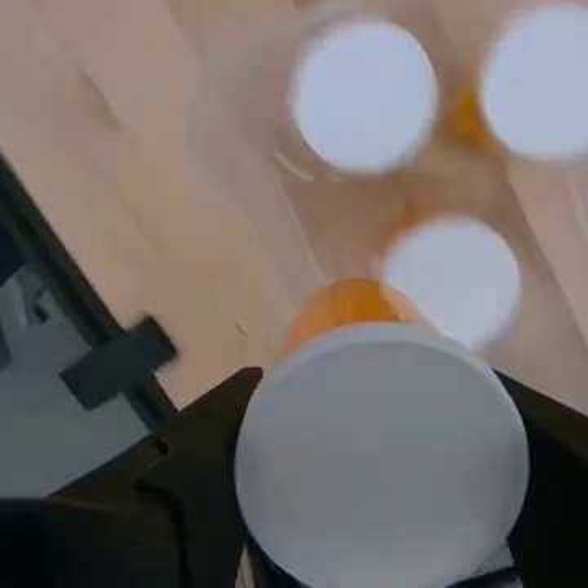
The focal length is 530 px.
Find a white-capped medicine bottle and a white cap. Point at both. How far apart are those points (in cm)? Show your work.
White-capped medicine bottle: pixel (379, 454), depth ≈ 8.3 cm
White cap: pixel (379, 392), depth ≈ 8.2 cm
Offset in the image plane ≈ 1.0 cm
Depth offset = 8.3 - 8.2 = 0.1 cm
Total distance = √(offset in the image plane² + depth offset²) = √(1.0² + 0.1²) = 1.0 cm
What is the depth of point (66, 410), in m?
0.297
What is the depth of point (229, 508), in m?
0.079
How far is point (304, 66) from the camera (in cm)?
15.7
